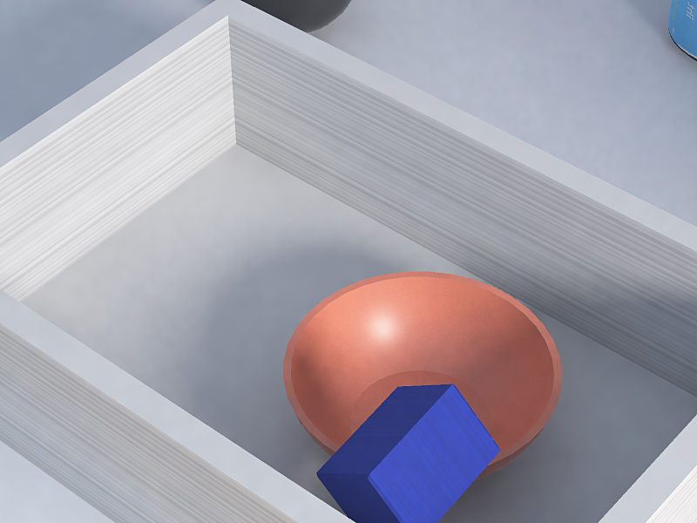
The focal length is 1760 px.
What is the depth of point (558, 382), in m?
0.654
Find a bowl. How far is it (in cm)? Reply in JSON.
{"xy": [422, 349], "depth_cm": 70.2}
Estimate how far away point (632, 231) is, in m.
0.667
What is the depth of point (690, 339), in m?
0.679
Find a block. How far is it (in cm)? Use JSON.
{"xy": [409, 458], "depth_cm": 58.2}
